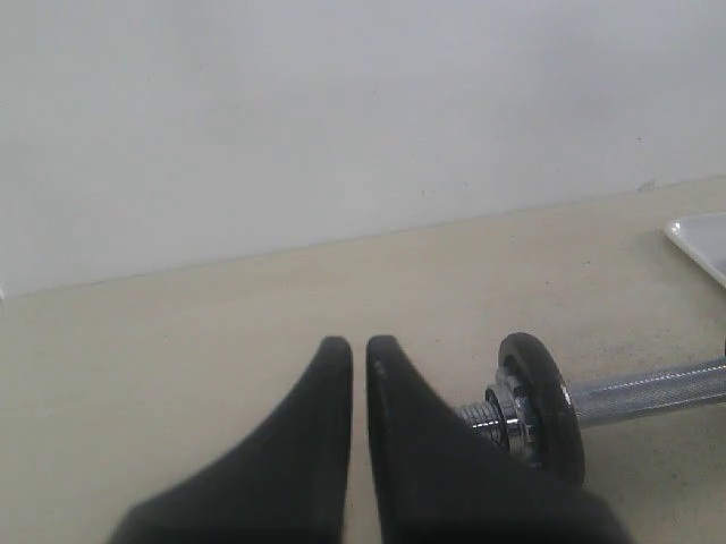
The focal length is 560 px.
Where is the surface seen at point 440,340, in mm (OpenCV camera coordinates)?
(70, 83, 493)

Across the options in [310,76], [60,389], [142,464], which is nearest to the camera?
[142,464]

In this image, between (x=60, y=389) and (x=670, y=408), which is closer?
(x=670, y=408)

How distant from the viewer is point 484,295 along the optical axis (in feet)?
1.817

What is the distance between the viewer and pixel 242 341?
528 mm

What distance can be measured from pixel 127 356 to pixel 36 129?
25.1 cm

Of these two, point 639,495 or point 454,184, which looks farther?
point 454,184

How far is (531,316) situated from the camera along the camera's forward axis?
1.671 ft

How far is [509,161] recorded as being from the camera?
671mm

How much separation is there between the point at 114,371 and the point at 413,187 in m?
0.376

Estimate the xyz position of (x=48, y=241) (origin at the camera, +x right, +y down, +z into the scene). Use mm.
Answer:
(-358, -6, 646)

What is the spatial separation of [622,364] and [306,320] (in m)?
0.281

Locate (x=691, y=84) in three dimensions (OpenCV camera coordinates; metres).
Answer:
(0.381, -0.188, 0.650)

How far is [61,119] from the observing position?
57.3cm

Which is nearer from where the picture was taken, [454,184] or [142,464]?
[142,464]

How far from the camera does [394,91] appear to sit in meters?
0.612

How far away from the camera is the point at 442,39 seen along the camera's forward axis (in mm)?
592

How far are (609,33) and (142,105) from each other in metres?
0.505

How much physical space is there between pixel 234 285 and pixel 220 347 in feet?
0.408

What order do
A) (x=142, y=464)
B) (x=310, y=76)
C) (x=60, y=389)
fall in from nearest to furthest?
(x=142, y=464) < (x=60, y=389) < (x=310, y=76)

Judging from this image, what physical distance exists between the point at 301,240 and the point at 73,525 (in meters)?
0.391

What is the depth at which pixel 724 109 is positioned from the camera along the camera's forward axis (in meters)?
0.668

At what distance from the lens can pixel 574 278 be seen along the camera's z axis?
1.845 ft
